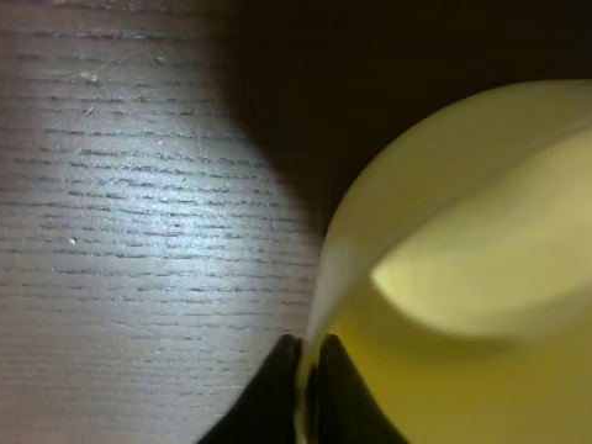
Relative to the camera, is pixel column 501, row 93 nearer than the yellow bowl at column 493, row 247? yep
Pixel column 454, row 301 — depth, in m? 0.124
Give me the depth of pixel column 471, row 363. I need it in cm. 13.1
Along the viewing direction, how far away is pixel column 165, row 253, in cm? 11.1
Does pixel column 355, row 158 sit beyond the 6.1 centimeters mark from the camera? yep
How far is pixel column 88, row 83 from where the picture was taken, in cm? 8.6
